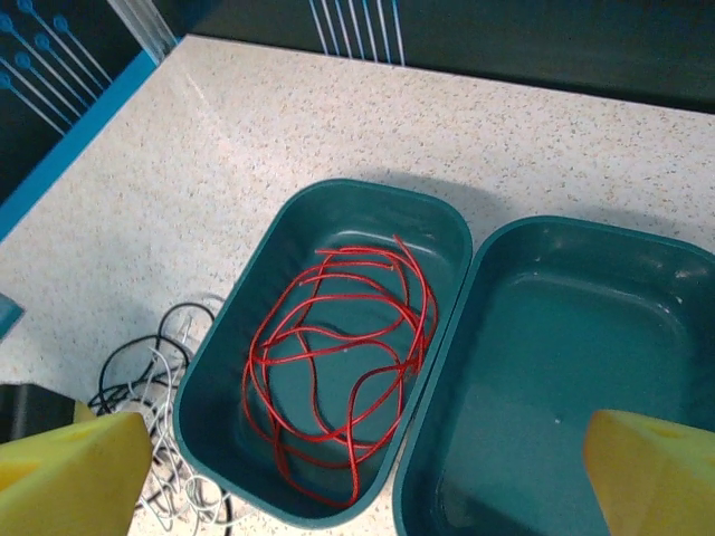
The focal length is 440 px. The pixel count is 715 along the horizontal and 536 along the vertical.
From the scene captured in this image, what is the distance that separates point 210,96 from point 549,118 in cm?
41.9

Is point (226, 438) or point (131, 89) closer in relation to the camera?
point (226, 438)

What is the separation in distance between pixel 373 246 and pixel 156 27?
55.3 centimetres

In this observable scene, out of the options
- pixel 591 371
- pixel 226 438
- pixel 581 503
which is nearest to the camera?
pixel 581 503

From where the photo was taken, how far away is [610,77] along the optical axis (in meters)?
0.410

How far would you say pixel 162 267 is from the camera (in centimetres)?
45.8

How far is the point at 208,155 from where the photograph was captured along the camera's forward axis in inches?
20.56

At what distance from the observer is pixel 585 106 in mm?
423

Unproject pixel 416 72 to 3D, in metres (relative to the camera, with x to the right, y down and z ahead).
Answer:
(0.066, -0.232, 0.503)

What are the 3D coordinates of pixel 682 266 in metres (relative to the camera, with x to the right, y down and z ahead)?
(0.211, -0.004, 0.283)

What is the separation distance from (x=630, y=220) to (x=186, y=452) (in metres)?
0.384

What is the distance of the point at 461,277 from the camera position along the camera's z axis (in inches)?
11.78

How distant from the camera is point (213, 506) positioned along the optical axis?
33.2 cm

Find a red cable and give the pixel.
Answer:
(354, 400)

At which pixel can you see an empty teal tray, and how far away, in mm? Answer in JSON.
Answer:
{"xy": [581, 370], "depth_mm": 312}

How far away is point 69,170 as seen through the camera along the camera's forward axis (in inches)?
22.71

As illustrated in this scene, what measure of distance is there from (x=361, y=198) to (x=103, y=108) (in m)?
0.511

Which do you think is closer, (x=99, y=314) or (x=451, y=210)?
(x=451, y=210)

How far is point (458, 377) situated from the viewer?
12.56 inches
